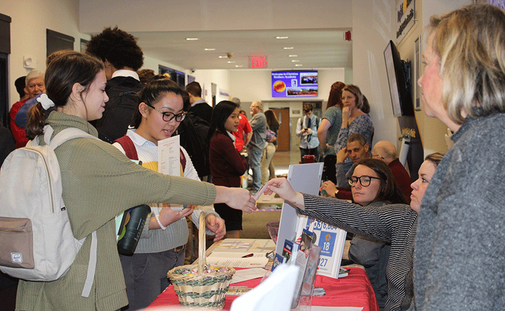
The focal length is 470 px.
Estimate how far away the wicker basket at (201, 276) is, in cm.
154.9
